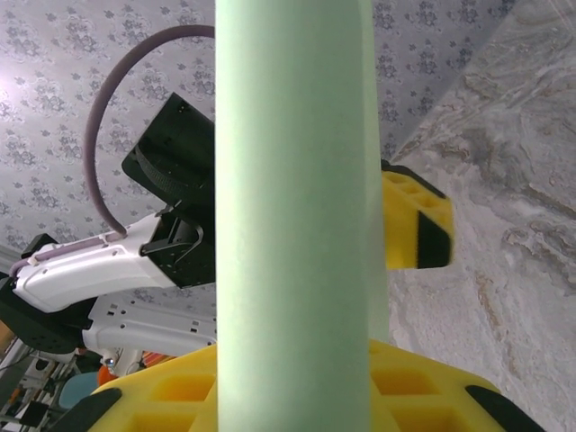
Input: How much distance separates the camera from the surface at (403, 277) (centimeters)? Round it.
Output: 51 cm or so.
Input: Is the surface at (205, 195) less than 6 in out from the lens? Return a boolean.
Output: false
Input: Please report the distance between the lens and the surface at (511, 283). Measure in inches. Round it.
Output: It's roughly 15 in from the lens.
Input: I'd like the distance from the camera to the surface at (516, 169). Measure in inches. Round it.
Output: It's roughly 17 in from the lens.
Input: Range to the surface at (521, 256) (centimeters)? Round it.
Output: It's roughly 38 cm from the lens.
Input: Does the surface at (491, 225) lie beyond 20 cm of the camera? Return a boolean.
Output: true
